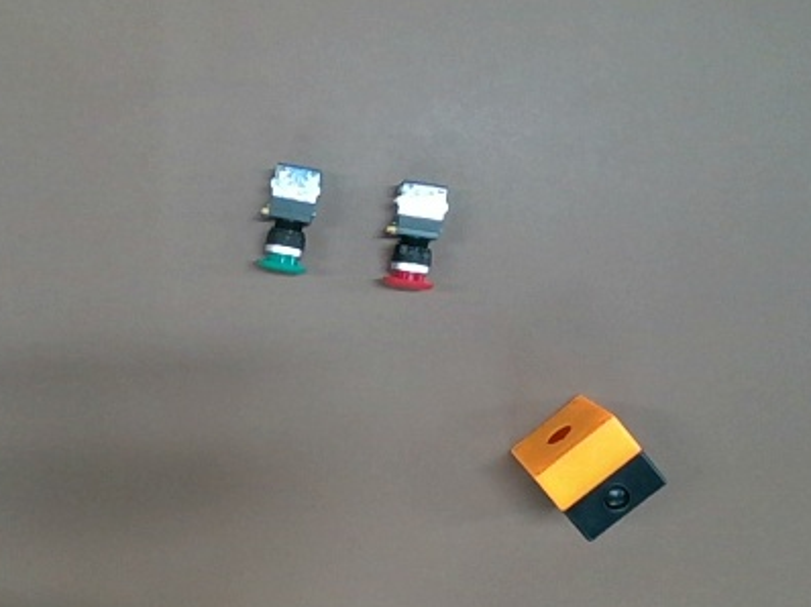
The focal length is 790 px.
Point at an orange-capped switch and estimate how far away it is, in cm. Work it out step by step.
Location: (587, 463)
Endpoints: (551, 419), (626, 512)
Span in the image = sqrt((626 - 551)^2 + (512 - 419)^2) = 119 px
Physical span: about 8.8 cm
Depth = focal length * physical span / span in the image = 790 * 8.8 / 119 = 58.4 cm
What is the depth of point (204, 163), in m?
0.603
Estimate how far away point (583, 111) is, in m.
0.591
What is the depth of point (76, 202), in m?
0.609
